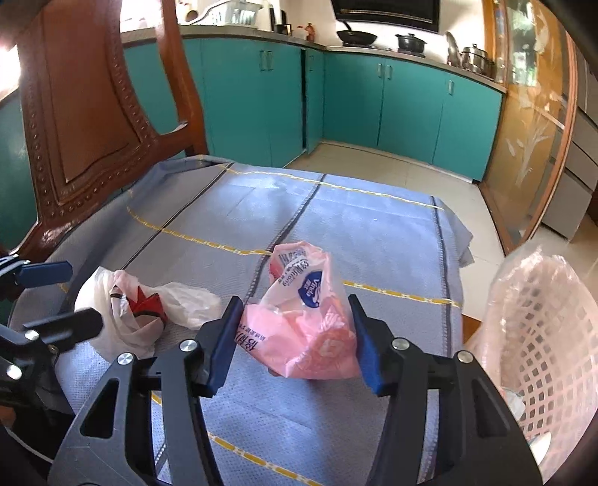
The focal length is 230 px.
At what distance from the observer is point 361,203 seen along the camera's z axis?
0.275 m

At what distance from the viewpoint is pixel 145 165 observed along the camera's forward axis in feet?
0.845

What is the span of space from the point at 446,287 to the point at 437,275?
0.016m

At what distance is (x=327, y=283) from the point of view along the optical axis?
0.101m

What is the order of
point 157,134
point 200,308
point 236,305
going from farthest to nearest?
point 157,134 > point 200,308 > point 236,305

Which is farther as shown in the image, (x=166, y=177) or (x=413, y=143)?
(x=413, y=143)

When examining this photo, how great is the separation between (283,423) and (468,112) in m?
1.742

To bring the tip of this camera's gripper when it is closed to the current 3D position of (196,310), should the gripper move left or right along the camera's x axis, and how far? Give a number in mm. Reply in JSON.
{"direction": "left", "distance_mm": 69}

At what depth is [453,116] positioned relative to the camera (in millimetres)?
1082

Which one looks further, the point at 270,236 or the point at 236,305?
the point at 270,236

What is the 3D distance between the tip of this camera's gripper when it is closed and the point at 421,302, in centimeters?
10.7

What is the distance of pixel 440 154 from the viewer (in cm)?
130.4

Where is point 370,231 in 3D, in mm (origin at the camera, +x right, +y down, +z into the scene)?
(78, -12, 236)

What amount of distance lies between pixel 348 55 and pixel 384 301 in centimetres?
166.0

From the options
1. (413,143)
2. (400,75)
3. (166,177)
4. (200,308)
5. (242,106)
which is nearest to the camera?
(200,308)

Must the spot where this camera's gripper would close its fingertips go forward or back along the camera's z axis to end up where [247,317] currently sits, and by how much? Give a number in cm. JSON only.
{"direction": "back", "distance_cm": 2.5}

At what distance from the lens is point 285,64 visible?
35.29 inches

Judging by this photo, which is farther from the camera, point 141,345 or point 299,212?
point 299,212

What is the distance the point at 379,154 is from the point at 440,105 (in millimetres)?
607

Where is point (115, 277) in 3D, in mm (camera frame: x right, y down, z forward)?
(-129, 25, 125)

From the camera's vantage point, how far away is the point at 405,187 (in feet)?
3.952

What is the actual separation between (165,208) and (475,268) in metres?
1.069

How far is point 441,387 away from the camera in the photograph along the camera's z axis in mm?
58

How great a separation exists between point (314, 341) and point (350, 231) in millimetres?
170

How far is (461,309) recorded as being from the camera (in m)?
0.152

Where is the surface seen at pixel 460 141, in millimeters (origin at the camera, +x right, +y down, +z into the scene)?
(1117, -692, 1161)

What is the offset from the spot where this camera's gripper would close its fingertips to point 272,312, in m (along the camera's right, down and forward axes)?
(-0.012, -0.004, -0.026)
